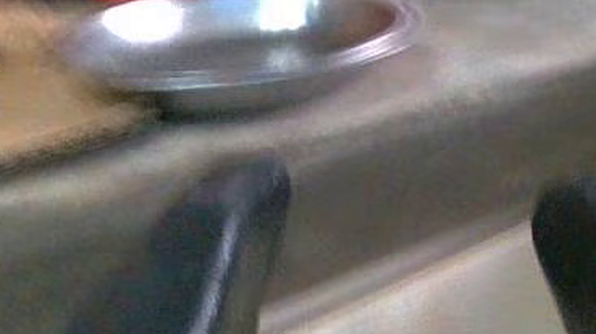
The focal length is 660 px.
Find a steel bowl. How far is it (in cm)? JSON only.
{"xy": [272, 44], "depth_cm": 38.4}
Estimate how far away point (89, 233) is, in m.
0.23
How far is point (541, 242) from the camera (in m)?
0.10
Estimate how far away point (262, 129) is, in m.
0.28
